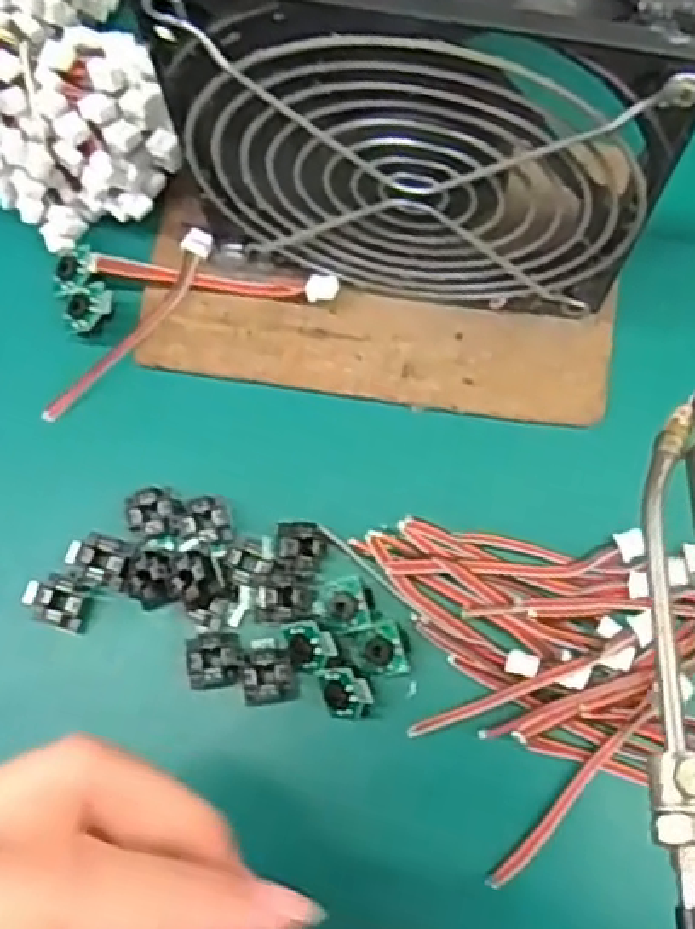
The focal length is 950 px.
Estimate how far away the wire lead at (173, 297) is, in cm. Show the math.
Edge pixels: (209, 233), (55, 422)
Real size ≈ 7.4 cm
Size in the image = sqrt((209 - 55)^2 + (422 - 233)^2) = 244 px
Depth = focal length * real size / size in the image = 950 * 7.4 / 244 = 28.8 cm
